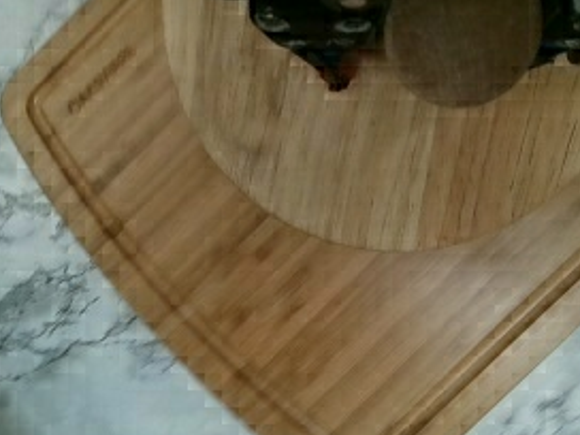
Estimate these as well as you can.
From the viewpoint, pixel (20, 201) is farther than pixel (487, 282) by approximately 7.0 cm.
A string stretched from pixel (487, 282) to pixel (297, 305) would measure 9.0 cm.
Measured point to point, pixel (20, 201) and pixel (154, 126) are 9.6 cm apart.
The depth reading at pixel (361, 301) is 31.6 cm.
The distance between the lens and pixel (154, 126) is 34.6 cm.
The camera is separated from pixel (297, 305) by 32.2 cm.
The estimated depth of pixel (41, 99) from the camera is 36.0 cm.
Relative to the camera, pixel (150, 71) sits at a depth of 34.9 cm.
